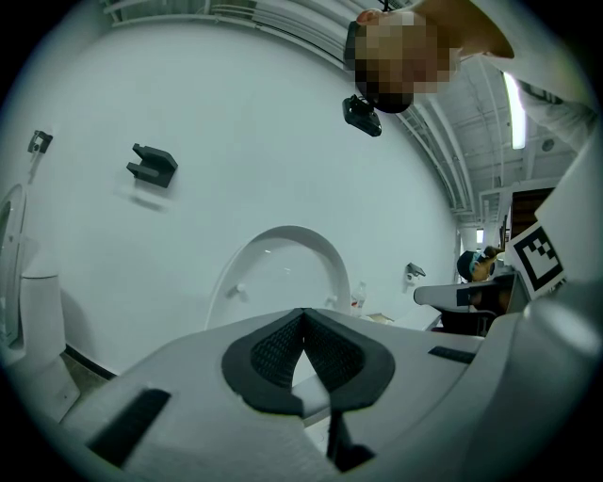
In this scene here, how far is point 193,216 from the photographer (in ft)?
1.419

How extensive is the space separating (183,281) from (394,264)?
3.961 ft

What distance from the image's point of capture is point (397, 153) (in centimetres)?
105.3

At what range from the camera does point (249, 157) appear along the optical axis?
0.520m

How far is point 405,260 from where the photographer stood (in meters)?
1.007

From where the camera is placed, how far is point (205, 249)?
0.447 m

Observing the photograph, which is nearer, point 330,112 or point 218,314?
point 218,314

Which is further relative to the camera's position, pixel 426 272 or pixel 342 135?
pixel 426 272

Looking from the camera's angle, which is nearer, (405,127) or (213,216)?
(213,216)

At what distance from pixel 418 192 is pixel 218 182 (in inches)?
68.13

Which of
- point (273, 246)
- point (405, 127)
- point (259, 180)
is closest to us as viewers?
point (273, 246)

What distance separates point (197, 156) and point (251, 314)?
0.581m

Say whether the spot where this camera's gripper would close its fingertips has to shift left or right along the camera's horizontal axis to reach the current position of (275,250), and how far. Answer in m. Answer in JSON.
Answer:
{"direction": "left", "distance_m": 0.066}

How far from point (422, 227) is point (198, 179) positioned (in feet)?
5.884

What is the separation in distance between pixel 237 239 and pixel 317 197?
40.1cm

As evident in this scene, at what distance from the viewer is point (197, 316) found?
41.8cm

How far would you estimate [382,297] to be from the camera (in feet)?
2.818

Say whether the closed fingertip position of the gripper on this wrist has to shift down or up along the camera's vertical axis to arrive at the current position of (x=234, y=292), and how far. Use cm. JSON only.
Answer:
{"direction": "down", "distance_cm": 5.1}

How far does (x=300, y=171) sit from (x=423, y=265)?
1.517 m

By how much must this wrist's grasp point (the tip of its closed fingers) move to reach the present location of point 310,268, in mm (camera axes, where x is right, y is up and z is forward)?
(17, -23, 256)

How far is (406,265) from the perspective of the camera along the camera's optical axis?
101.5cm

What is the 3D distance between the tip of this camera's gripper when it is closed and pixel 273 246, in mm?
225

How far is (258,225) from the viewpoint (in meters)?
0.534

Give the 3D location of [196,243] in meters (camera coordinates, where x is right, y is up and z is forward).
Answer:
(-0.364, -0.014, 0.434)

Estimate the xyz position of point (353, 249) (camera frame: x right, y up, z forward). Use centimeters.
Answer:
(28.4, -5.7, 74.2)

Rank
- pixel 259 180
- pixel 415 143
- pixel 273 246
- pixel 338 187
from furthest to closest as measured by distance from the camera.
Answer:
1. pixel 415 143
2. pixel 338 187
3. pixel 259 180
4. pixel 273 246

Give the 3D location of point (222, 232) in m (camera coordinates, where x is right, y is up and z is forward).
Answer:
(-0.280, 0.026, 0.476)
